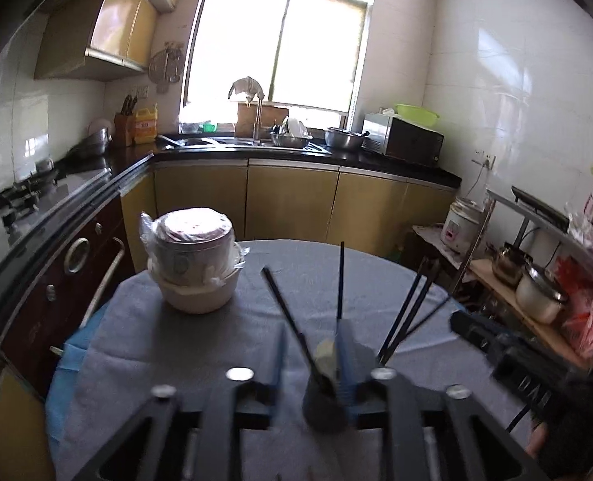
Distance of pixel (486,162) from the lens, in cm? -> 110.2cm.
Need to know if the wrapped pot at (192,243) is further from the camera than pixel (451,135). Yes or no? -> No.
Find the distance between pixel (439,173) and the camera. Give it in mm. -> 1356mm.
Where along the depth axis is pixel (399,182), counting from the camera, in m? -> 1.239m.
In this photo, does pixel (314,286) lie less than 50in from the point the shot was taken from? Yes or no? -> Yes.
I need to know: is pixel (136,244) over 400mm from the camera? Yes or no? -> Yes.
